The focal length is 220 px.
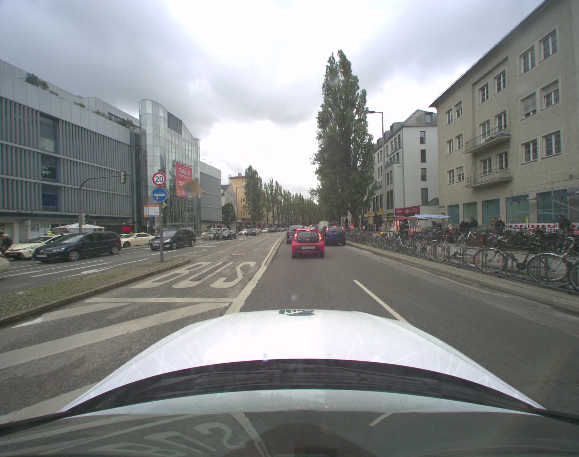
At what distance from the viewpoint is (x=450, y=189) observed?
92.5ft

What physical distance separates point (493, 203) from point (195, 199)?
51.1m

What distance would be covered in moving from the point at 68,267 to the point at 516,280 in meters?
16.8

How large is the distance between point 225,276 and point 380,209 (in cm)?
4288

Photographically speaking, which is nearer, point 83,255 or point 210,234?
point 83,255

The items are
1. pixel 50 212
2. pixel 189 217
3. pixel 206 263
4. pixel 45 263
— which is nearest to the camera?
pixel 206 263

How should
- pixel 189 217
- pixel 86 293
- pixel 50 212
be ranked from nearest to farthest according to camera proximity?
pixel 86 293 → pixel 50 212 → pixel 189 217

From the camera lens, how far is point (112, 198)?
37.1 m

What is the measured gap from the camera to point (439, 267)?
7.21 meters

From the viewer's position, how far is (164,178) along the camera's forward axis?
359 inches

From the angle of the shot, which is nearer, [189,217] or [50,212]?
[50,212]

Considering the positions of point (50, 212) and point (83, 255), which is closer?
point (83, 255)

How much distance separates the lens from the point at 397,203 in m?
39.5

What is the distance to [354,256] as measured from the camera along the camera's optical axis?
434 inches

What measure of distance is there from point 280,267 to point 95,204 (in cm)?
4114

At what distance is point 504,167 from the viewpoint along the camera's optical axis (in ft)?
66.5

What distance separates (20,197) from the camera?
26484 mm

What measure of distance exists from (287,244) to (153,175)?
11.2 meters

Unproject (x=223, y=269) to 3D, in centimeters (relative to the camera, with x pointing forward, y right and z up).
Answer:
(787, -254, -153)

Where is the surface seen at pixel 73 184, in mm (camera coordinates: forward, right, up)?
(32184, -32652, 6246)

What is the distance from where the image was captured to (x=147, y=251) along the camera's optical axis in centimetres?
1740

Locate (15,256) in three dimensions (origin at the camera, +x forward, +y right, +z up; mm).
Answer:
(7731, -9920, -1014)

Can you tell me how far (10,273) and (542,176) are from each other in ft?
106
